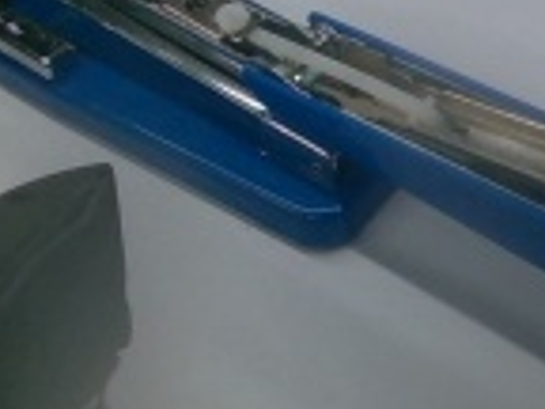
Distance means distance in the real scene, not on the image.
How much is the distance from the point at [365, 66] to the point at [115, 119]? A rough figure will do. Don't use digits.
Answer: Seven centimetres.
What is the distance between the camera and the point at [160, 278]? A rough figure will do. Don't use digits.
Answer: Nineteen centimetres.
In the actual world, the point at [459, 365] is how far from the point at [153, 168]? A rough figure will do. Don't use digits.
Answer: Nine centimetres.
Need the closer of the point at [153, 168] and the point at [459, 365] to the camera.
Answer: The point at [459, 365].
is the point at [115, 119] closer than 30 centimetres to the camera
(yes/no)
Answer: Yes.
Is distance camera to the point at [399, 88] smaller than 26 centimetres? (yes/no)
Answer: Yes.
